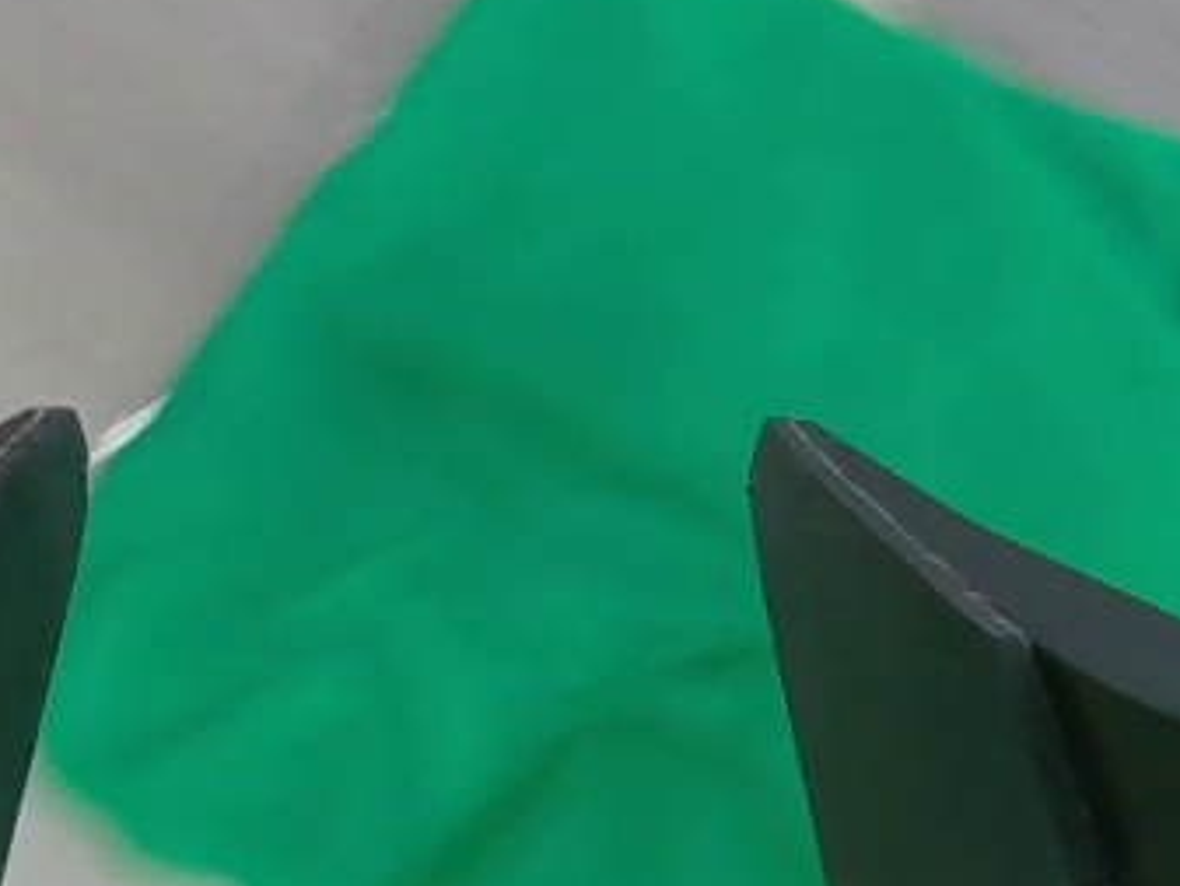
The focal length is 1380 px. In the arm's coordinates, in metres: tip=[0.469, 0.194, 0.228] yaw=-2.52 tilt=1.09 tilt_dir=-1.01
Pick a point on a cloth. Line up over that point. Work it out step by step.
Cloth: at (418, 667)
Spot straight below the gripper: (350, 505)
Offset right in the picture: about 0.014 m
Offset up in the picture: about -0.031 m
Picture right, in the arm's axes = (cos(yaw), sin(yaw)) = (cos(-2.52), sin(-2.52)) = (-0.813, -0.582)
Picture up, in the arm's axes = (-sin(yaw), cos(yaw)) = (0.582, -0.813)
Move = offset right * picture right + offset up * picture up = 0.014 * (-0.813, -0.582) + (-0.031) * (0.582, -0.813) = (-0.029, 0.017) m
Target = tip + move = (0.469, 0.194) + (-0.029, 0.017) = (0.440, 0.211) m
Distance to move = sqrt((-0.029)^2 + 0.017^2) = 0.034 m
Lined up to begin with (within 0.02 m)? 0.034 >= 0.02, so no
